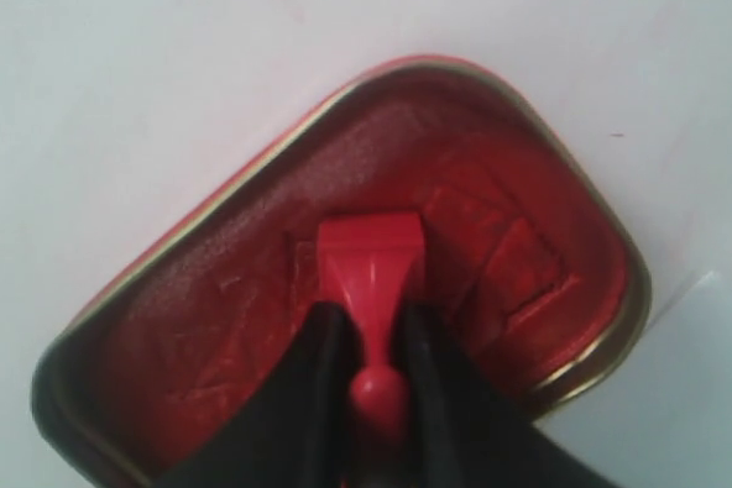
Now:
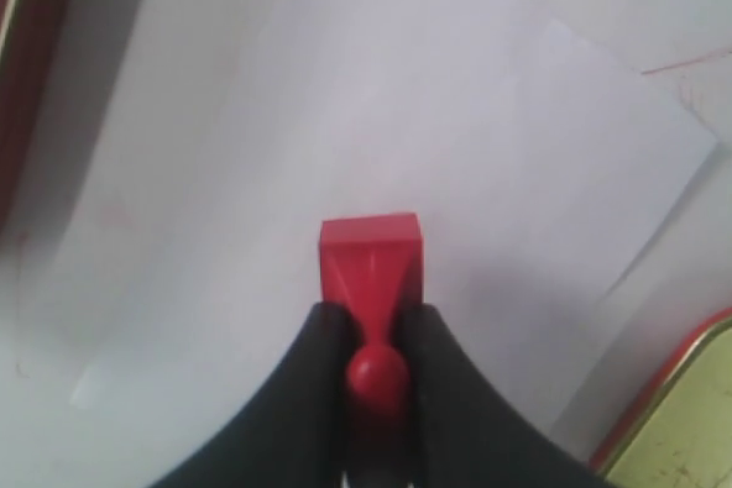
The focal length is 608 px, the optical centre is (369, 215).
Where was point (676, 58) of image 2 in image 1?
out of view
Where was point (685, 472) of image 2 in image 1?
out of view
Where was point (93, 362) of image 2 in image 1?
out of view
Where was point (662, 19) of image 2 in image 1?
out of view
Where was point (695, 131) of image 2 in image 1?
out of view
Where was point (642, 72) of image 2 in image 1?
out of view
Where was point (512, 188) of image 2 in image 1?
out of view
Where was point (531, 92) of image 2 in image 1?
out of view
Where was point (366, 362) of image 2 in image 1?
moved
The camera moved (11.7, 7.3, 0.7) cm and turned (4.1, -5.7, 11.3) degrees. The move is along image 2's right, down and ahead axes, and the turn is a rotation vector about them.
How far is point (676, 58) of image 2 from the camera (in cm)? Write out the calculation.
Match in image 1: out of view, so can't triangulate
Depth ≈ 15.0 cm
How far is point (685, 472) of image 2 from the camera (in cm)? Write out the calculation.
Match in image 1: out of view, so can't triangulate
Depth ≈ 17.3 cm
